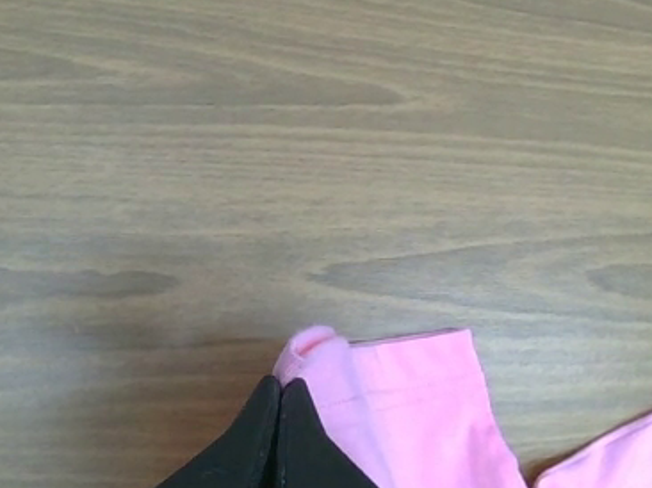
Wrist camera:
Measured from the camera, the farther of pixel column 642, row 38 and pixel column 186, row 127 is pixel column 642, row 38.
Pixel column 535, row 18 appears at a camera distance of 30.8 cm.
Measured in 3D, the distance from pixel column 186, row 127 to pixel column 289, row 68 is 4.7 cm.
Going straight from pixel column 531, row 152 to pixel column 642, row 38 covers 8.1 cm.
